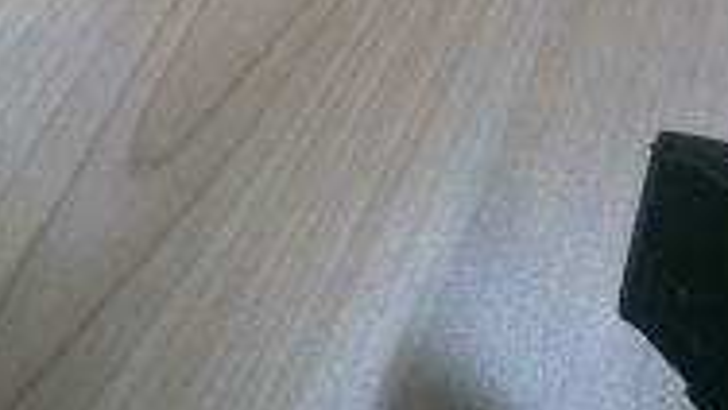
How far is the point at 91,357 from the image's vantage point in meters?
0.107

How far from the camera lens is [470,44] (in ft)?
0.491

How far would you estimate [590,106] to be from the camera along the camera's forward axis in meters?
0.150

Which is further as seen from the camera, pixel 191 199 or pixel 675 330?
pixel 191 199

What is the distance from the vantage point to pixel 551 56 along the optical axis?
0.502 ft

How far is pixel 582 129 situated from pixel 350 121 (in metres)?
0.039

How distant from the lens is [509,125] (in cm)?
14.3

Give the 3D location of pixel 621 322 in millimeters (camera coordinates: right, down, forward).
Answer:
(35, 16, 132)

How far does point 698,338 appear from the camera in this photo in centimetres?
9.3

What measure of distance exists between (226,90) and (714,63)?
0.288 feet

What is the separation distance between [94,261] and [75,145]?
19 mm

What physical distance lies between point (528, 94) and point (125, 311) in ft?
0.251

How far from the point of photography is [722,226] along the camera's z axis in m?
0.088

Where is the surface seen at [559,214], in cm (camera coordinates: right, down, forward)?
(2.9, 0.1, 13.8)

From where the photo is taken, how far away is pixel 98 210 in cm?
11.7

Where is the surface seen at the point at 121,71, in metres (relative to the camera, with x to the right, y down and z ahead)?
(-0.038, -0.021, 0.128)

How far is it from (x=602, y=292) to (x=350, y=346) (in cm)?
4.0

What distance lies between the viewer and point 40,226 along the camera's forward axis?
0.370 ft
